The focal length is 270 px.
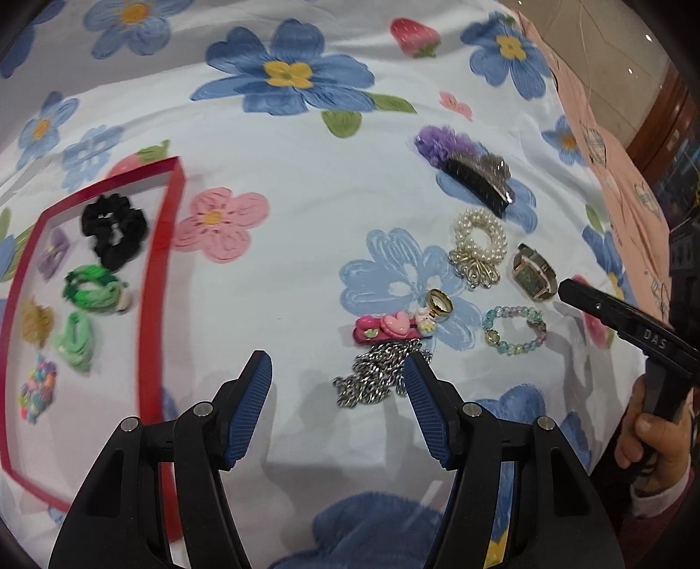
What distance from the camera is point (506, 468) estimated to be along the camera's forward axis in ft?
0.38

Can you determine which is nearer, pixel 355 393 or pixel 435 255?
pixel 355 393

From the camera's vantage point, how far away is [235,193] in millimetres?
206

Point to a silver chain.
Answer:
[376, 381]

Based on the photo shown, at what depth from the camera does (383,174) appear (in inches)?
9.55

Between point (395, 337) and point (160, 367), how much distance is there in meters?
0.15

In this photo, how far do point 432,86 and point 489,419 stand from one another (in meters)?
0.55

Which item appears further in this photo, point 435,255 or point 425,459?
point 435,255

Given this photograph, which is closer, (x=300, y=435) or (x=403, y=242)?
(x=300, y=435)

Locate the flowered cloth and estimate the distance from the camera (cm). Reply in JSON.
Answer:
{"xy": [306, 184], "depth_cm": 22.0}

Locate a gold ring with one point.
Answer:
[440,302]

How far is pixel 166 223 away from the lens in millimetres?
168

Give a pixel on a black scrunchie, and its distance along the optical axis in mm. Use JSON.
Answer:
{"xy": [115, 232], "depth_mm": 164}

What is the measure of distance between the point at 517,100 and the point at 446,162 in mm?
390

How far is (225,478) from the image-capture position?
0.11 m

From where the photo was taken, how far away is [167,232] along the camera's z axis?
17.0 cm

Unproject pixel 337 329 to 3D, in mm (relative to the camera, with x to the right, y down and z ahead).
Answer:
(0, 25, 166)

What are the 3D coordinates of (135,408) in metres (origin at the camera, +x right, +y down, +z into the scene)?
(-0.123, 0.073, 0.118)

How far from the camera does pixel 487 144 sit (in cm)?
35.2

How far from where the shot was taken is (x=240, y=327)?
15.7 centimetres

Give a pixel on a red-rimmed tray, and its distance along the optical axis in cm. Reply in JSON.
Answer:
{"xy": [151, 280], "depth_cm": 13.9}

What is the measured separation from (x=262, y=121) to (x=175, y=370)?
10.42 inches

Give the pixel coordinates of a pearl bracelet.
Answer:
(479, 245)
